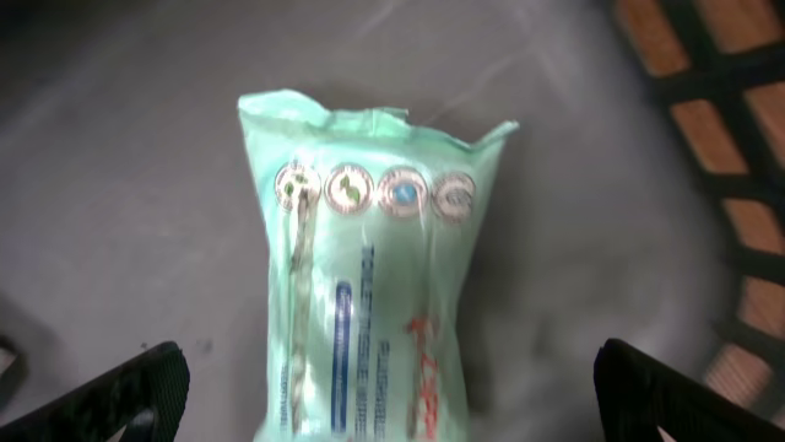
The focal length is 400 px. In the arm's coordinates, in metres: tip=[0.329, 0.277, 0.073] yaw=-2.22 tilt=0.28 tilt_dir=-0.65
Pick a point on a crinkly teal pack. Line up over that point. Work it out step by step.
Crinkly teal pack: pixel (374, 186)
Going straight down, the gripper lands at: (390, 343)
Gap right in the picture ≈ -0.004 m
Gap up in the picture ≈ 0.042 m
Picture right, in the arm's axes = (cos(yaw), sin(yaw)) = (cos(-2.22), sin(-2.22)) = (-0.605, -0.797)
Picture up, in the arm's axes = (-sin(yaw), cos(yaw)) = (0.797, -0.605)
Move = gap right · picture right + gap up · picture up = -0.004 · (-0.605, -0.797) + 0.042 · (0.797, -0.605) = (0.036, -0.022) m
New position = tip + move = (0.329, 0.277) + (0.036, -0.022) = (0.365, 0.255) m
Distance to move = √(0.036² + (-0.022)²) = 0.042 m
Lined up before moving (within 0.02 m)? 0.042 ≥ 0.02, so no
